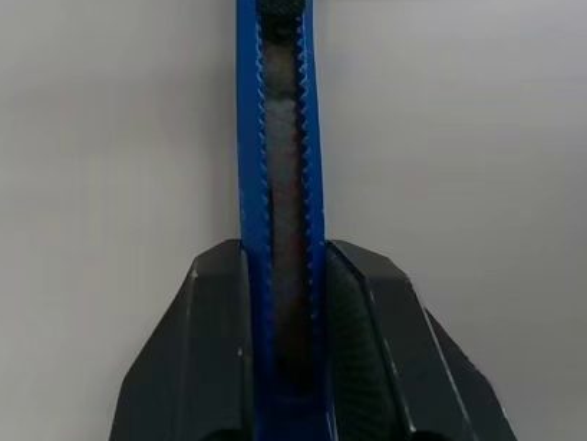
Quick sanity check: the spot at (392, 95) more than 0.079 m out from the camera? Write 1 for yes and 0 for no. 1
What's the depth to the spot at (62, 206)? 10.5 cm
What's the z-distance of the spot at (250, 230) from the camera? 9.3 cm
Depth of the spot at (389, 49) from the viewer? 11.5 cm
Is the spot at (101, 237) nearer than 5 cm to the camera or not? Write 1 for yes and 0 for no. 0
